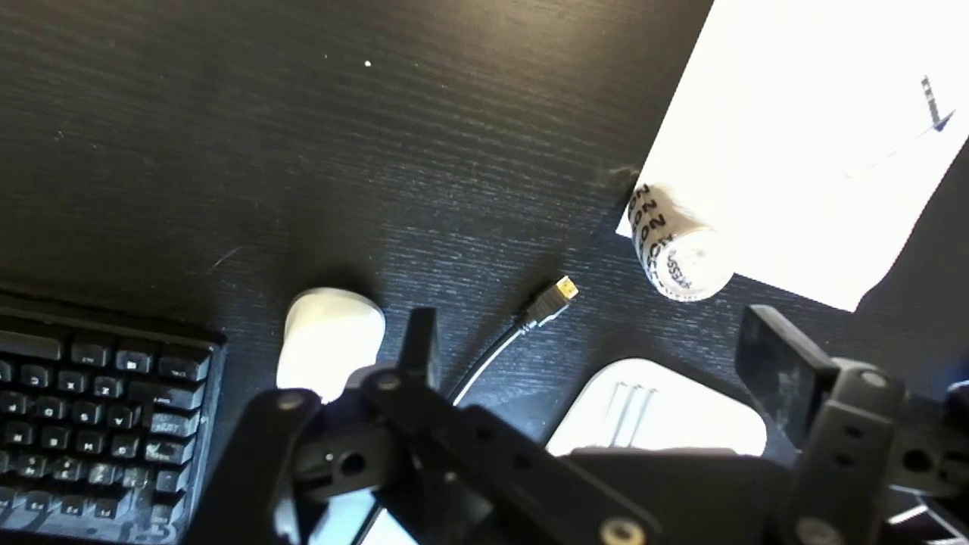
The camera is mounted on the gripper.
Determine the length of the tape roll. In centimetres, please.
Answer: 7.3 centimetres
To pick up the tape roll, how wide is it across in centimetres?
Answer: 4.4 centimetres
